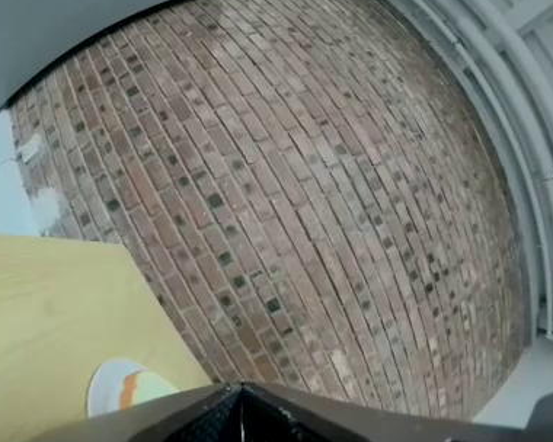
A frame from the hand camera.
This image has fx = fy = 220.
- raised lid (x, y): not in frame
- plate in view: 1
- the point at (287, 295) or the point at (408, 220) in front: the point at (287, 295)
